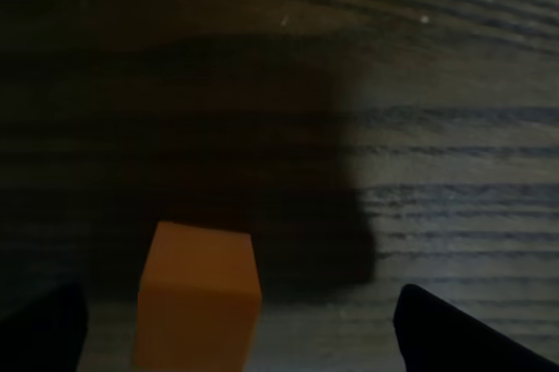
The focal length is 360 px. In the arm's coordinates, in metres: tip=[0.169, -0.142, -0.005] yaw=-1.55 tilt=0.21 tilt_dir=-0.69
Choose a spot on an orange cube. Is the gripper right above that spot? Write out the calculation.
Orange cube: at (197, 294)
Where the gripper would land: (237, 306)
Gap right in the picture: about -0.010 m
Gap up in the picture: about 0.015 m
Picture right, in the arm's axes = (cos(yaw), sin(yaw)) = (cos(-1.55), sin(-1.55)) = (0.021, -1.000)
Picture up, in the arm's axes = (-sin(yaw), cos(yaw)) = (1.000, 0.021)
Move = gap right * picture right + gap up * picture up = -0.010 * (0.021, -1.000) + 0.015 * (1.000, 0.021) = (0.015, 0.010) m
Target = tip + move = (0.169, -0.142) + (0.015, 0.010) = (0.184, -0.132) m
Distance to move = sqrt(0.015^2 + 0.010^2) = 0.018 m
Lined up (within 0.02 m)? 0.018 < 0.02, so yes
